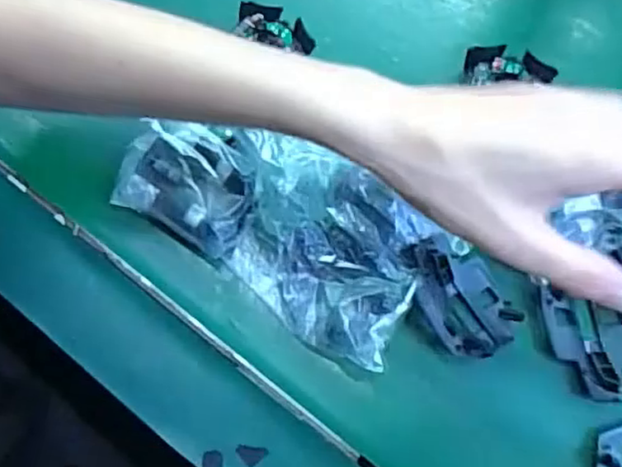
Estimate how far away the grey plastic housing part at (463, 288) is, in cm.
35.8
